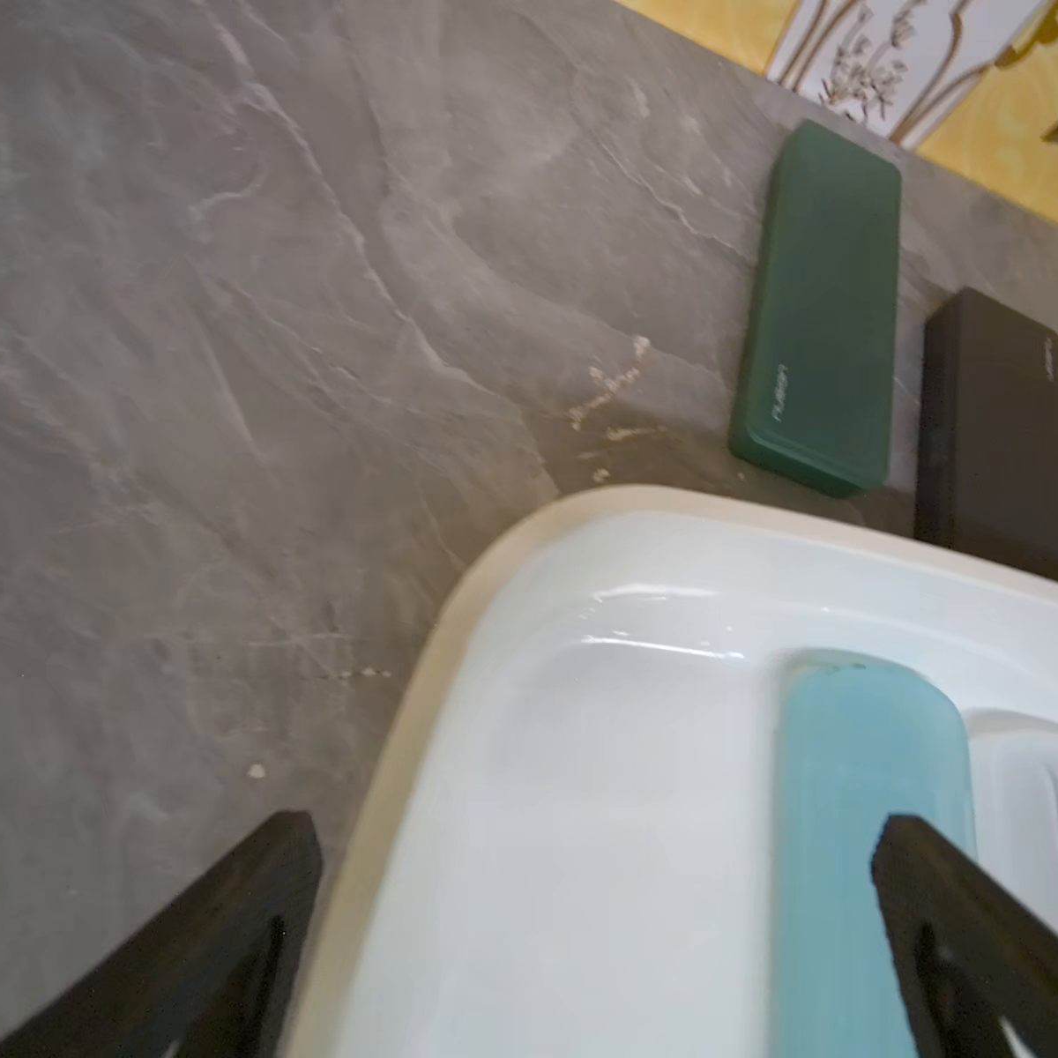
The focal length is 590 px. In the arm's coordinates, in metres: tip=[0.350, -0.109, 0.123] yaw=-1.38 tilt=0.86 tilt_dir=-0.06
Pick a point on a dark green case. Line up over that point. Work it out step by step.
Dark green case: at (813, 398)
Going straight down, the gripper lands at: (492, 797)
Gap right in the picture ~ 0.135 m
Gap up in the picture ~ 0.153 m
Picture right, in the arm's axes = (cos(yaw), sin(yaw)) = (cos(-1.38), sin(-1.38)) = (0.190, -0.982)
Picture up, in the arm's axes = (-sin(yaw), cos(yaw)) = (0.982, 0.190)
Move = gap right * picture right + gap up * picture up = 0.135 * (0.190, -0.982) + 0.153 * (0.982, 0.190) = (0.176, -0.103) m
New position = tip + move = (0.350, -0.109) + (0.176, -0.103) = (0.526, -0.212) m
Length of the move = sqrt(0.176**2 + (-0.103)**2) = 0.204 m
Lined up before moving (within 0.02 m)? 0.204 >= 0.02, so no
